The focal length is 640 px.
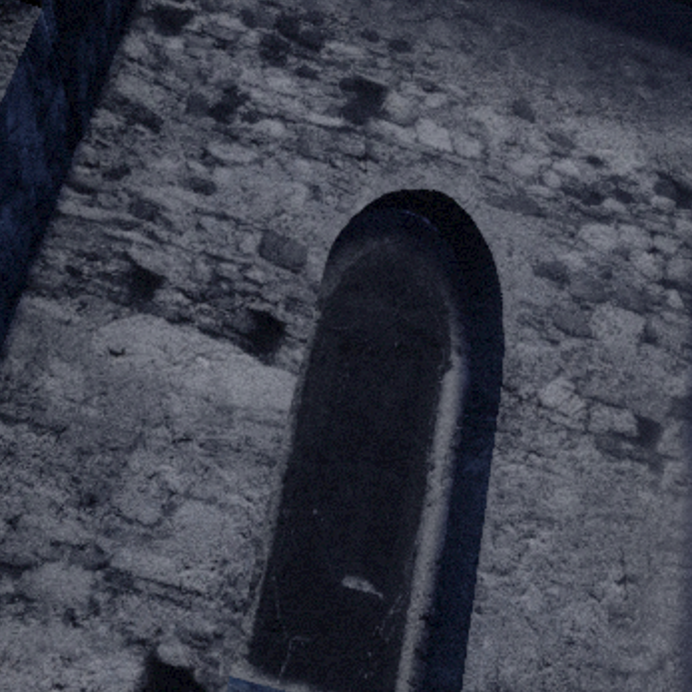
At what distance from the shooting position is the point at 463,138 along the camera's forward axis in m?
3.69

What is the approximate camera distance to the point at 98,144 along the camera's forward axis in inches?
121

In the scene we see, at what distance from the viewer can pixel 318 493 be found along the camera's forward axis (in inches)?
143

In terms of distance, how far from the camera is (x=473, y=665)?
3.39m

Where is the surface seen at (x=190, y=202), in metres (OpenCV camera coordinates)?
(-0.82, -0.76, 3.19)

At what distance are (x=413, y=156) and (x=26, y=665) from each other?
309 centimetres

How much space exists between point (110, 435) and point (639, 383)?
9.26 feet

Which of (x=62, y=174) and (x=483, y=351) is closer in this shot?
(x=62, y=174)

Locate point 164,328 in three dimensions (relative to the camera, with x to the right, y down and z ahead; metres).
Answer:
(-0.91, -0.10, 3.10)

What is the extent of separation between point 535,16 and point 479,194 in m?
1.30

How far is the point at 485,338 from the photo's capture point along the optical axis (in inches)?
150

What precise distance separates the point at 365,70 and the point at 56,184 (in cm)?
187

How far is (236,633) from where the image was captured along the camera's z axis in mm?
3078

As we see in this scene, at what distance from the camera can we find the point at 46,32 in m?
2.06

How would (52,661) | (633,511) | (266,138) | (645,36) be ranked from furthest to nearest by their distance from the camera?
(645,36), (633,511), (266,138), (52,661)

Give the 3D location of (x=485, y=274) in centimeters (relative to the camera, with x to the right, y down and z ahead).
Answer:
(78, -44, 378)

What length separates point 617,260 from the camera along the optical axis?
389 cm

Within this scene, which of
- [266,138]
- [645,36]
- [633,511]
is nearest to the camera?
[266,138]

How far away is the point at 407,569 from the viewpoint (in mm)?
3749

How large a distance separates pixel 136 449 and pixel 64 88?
1684 millimetres

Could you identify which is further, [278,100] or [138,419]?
[278,100]

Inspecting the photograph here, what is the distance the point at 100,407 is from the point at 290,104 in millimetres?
1901
